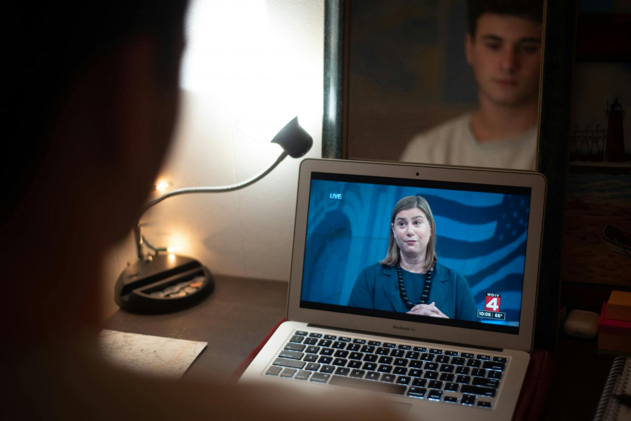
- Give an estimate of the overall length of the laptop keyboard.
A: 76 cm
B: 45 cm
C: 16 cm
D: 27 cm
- D
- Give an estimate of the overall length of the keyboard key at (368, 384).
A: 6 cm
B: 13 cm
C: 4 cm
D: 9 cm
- D
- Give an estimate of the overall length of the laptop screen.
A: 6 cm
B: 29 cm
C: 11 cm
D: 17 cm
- B
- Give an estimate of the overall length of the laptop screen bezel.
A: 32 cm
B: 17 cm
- A
